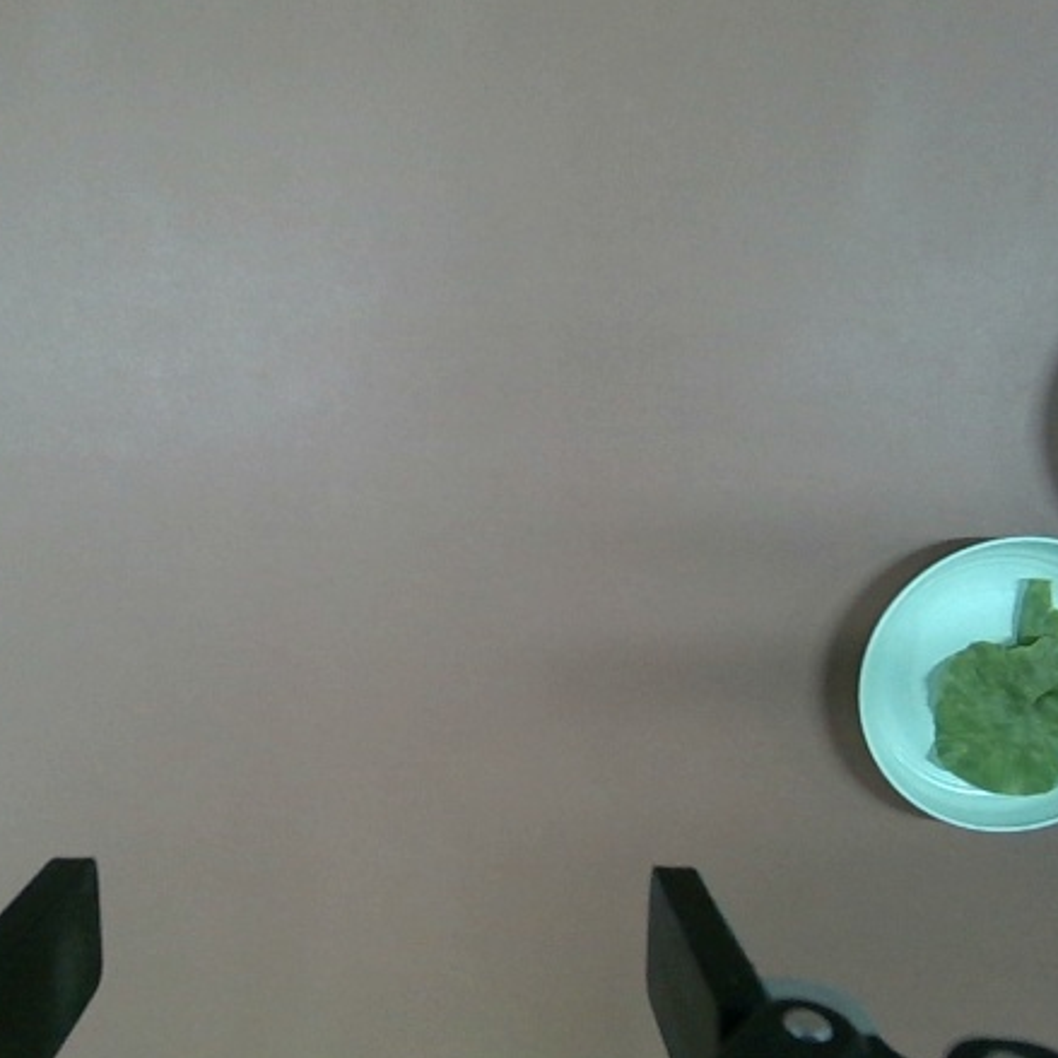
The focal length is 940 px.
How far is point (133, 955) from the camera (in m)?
0.69
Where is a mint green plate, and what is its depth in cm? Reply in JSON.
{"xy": [960, 603], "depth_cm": 61.5}
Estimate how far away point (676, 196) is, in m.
0.59
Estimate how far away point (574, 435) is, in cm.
61.4
